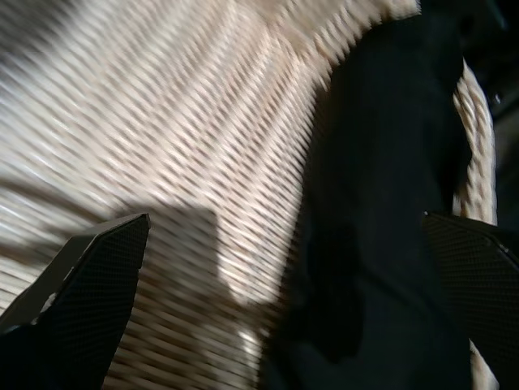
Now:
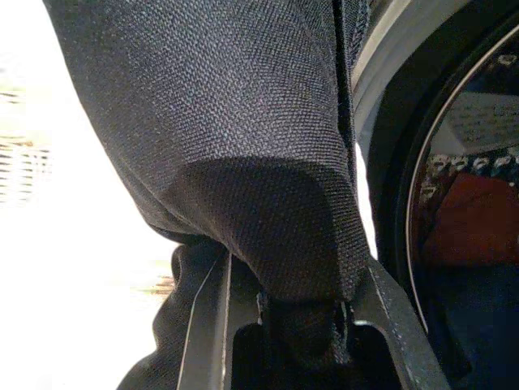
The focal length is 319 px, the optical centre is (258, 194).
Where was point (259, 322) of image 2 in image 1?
moved
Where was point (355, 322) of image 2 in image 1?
moved
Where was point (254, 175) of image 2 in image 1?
moved
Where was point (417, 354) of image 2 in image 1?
on the gripper
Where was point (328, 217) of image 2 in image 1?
moved
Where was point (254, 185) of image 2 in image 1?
moved
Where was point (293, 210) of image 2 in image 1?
moved
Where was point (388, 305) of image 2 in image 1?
on the gripper
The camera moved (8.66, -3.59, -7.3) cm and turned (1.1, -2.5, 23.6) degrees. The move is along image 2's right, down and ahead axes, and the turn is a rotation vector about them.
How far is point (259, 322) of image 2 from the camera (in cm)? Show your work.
In image 1: it moved, so can't triangulate
Estimated depth: about 6.8 cm
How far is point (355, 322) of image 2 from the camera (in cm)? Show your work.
In image 1: it moved, so can't triangulate
Estimated depth: about 6.8 cm
